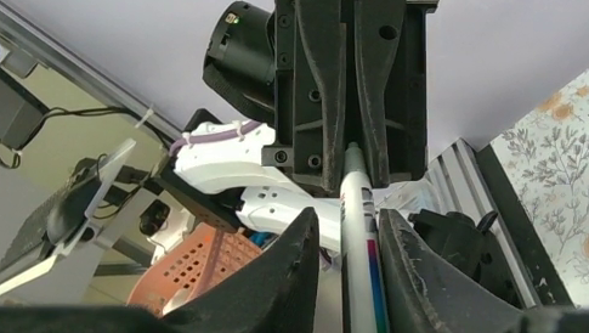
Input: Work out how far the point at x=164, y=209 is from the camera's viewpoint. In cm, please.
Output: 146 cm
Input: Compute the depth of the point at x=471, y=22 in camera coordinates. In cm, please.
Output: 69 cm
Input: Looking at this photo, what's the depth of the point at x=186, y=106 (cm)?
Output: 78 cm
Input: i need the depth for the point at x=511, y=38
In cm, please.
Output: 71 cm
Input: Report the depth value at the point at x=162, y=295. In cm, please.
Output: 104 cm
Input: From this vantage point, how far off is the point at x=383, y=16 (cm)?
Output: 22 cm
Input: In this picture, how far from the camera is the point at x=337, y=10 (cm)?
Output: 22 cm
